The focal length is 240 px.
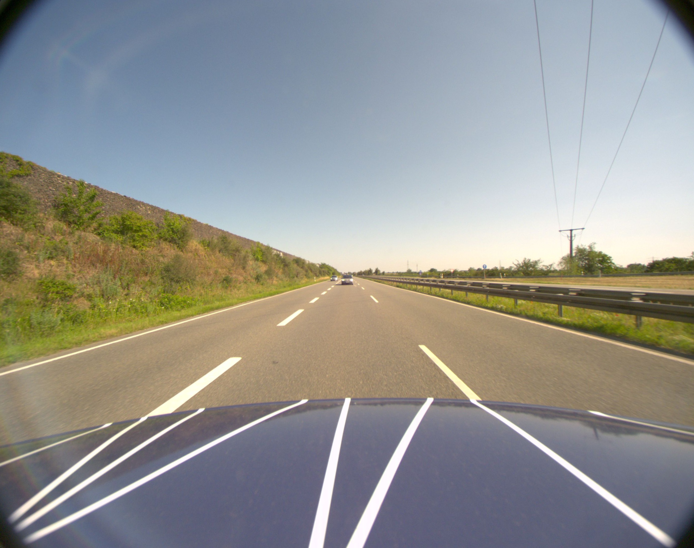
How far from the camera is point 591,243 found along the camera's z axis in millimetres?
52794

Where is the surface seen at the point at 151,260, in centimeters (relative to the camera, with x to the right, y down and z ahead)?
(-1232, -100, 1529)

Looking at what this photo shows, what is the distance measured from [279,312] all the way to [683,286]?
100ft

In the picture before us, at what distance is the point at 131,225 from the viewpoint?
1414 cm

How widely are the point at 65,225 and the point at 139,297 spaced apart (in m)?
5.19

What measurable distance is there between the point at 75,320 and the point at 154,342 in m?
4.61

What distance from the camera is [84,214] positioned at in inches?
479

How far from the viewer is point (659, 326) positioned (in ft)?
15.9

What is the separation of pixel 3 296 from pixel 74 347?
14.7 ft

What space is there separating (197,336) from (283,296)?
13.1 meters

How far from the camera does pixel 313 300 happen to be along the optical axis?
52.6 feet

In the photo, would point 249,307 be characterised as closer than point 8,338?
No

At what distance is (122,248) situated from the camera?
13952 millimetres

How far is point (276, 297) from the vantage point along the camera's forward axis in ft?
62.9

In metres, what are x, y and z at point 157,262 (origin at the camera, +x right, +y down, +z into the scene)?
(-12.29, -0.90, 15.65)

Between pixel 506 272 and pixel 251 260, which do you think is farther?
pixel 506 272

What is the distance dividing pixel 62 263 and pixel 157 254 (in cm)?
624

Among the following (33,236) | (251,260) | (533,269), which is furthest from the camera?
(533,269)

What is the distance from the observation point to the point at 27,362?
5.18 m

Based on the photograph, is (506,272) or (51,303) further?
(506,272)

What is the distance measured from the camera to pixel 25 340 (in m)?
7.00

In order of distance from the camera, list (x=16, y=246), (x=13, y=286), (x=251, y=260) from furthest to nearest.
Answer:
(x=251, y=260) → (x=16, y=246) → (x=13, y=286)

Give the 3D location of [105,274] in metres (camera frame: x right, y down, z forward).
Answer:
(-11.56, -0.08, 11.61)
